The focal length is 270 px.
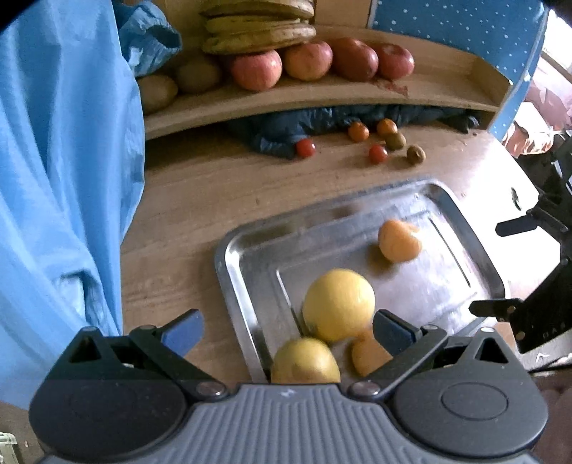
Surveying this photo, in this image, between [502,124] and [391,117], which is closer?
[391,117]

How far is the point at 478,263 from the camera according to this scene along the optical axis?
10.23 inches

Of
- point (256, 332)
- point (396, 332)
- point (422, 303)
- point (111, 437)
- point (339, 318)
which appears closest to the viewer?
point (111, 437)

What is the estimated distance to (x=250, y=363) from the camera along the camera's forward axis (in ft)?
0.633

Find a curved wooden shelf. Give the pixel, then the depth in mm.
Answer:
(321, 100), 288 mm

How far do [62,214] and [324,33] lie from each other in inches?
15.11

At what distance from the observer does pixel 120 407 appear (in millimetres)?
44

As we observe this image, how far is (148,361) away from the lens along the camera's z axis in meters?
0.071

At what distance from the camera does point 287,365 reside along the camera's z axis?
164 mm

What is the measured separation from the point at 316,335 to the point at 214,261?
112 mm

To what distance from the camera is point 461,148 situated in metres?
0.365

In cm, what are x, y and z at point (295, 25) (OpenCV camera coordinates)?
(0.7, -25.1, 22.1)

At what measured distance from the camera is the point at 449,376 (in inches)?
2.22

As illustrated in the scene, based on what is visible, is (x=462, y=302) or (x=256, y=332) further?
(x=462, y=302)

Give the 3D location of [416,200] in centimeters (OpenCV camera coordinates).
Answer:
(15.7, -5.8, 29.8)

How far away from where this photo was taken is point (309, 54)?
0.261m

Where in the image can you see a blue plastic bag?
(60, 178)

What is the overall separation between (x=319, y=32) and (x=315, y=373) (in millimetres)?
407

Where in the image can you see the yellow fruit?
[338,303]

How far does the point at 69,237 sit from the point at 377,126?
39.0 cm
